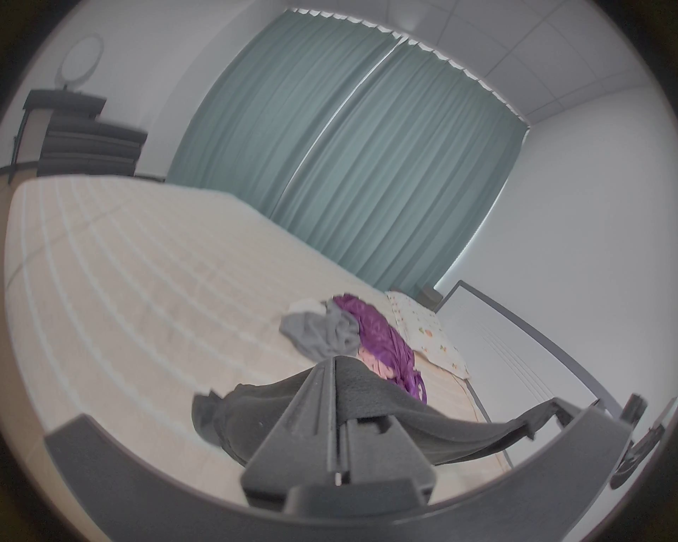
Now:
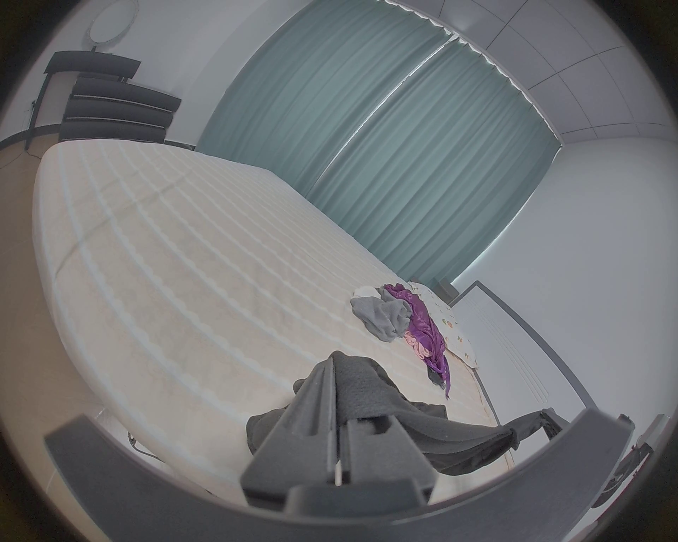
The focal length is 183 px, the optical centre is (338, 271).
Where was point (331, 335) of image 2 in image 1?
[232, 358]
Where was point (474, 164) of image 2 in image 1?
[439, 160]
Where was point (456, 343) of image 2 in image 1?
[439, 353]
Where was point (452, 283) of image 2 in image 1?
[435, 287]
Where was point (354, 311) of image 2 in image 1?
[281, 329]
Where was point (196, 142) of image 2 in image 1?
[166, 173]
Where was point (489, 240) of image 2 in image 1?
[468, 235]
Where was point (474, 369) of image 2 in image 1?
[465, 380]
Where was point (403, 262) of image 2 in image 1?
[379, 272]
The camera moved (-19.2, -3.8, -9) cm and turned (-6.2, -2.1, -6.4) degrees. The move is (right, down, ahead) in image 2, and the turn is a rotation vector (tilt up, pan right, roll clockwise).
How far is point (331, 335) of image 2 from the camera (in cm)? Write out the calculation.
Match in image 1: (232, 358)
Lens distortion: too large to triangulate
Depth by eye ≈ 41.3 cm
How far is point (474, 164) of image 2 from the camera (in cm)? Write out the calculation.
Match in image 1: (439, 160)
Lens distortion: too large to triangulate
Depth by eye ≈ 130.5 cm
